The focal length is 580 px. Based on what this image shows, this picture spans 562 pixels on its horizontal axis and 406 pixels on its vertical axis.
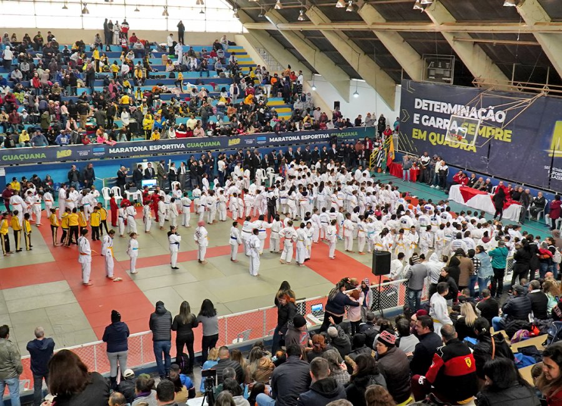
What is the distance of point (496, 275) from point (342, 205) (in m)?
8.61

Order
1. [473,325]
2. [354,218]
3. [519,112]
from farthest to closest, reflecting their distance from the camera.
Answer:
[519,112]
[354,218]
[473,325]

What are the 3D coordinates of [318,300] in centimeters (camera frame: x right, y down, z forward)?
(83, 214, 1277)

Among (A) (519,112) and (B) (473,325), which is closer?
(B) (473,325)

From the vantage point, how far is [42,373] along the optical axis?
31.7 feet

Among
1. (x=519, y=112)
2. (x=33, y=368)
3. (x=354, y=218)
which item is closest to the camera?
(x=33, y=368)

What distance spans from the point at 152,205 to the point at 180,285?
6123 millimetres

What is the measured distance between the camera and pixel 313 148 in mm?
31375

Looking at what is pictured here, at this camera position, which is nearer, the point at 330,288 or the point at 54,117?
the point at 330,288

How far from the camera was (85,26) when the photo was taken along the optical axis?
120 ft

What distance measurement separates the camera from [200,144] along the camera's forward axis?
92.6 ft

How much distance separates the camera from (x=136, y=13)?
124 feet

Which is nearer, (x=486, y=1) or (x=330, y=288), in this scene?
(x=330, y=288)

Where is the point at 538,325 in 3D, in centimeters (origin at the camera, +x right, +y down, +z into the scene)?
(421, 199, 947)

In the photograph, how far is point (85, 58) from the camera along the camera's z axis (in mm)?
33344

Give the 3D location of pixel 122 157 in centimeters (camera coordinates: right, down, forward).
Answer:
(-720, -206, 2634)

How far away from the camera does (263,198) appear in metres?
22.4

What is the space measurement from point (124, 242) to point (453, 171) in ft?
52.6

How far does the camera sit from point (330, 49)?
34938 millimetres

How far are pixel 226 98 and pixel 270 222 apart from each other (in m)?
13.8

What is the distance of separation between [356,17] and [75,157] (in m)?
14.8

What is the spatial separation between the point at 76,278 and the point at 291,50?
2708 centimetres

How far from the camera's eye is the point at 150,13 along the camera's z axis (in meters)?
38.4
